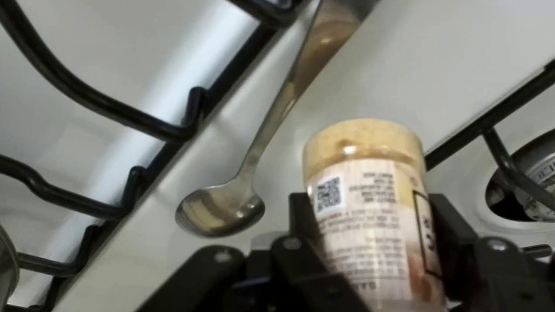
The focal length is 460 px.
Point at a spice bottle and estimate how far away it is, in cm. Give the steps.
Location: (361, 156)
Edge pixels: (321, 232), (430, 215)
Span in the image = √((430 − 321)² + (232 − 215)²) = 110 px
Physical span ≈ 3.6 cm
Distance from the camera = focal length × physical span ÷ span in the image = 460 × 3.6 ÷ 110 = 15.1 cm
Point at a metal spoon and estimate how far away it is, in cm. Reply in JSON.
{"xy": [220, 209], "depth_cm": 22.6}
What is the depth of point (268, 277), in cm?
11.9
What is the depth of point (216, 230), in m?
0.236
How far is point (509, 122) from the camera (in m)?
0.230
